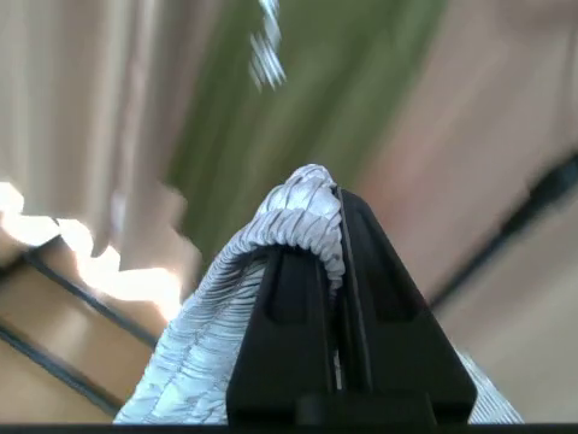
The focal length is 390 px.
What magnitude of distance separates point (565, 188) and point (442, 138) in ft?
0.783

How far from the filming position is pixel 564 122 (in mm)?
512

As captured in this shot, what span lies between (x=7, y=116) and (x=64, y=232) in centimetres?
27.0

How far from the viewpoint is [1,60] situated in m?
0.728

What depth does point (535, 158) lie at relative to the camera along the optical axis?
1.810 feet

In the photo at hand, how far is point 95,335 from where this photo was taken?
81.1 cm

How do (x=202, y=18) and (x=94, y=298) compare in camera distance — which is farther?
(x=94, y=298)

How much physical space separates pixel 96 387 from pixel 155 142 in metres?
0.478

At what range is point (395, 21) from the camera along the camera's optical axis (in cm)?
48.0

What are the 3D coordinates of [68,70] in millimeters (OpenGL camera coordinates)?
(-368, 244, -655)

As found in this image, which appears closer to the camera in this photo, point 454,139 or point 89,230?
point 454,139

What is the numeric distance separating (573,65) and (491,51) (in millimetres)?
98

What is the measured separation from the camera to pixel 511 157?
1.819 ft

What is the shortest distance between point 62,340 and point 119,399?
16.8 centimetres

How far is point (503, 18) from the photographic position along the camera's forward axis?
0.460m

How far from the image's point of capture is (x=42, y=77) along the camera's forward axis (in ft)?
2.240

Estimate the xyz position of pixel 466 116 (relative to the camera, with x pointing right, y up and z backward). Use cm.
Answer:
(24.7, 14.0, -53.8)

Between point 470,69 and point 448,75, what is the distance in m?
0.027

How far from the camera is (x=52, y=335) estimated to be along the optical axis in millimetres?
782

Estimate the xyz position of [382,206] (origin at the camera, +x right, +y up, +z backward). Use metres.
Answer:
(0.160, 0.017, -0.667)
